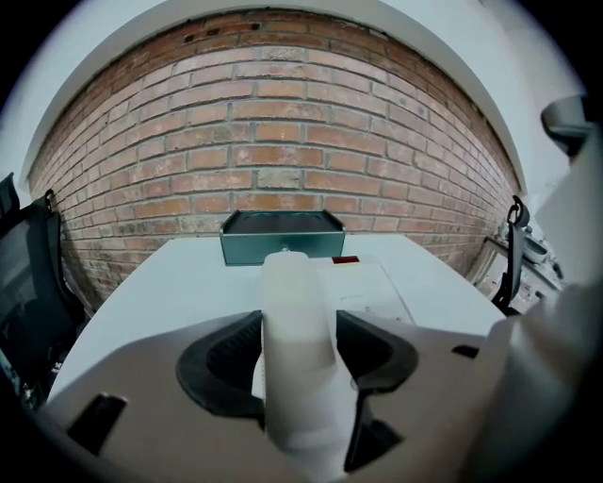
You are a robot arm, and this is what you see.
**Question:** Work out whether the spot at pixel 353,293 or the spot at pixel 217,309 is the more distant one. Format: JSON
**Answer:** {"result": "spot at pixel 217,309"}

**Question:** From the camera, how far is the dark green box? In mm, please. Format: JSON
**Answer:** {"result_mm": 258}

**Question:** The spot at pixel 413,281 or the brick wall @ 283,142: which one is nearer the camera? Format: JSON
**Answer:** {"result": "spot at pixel 413,281"}

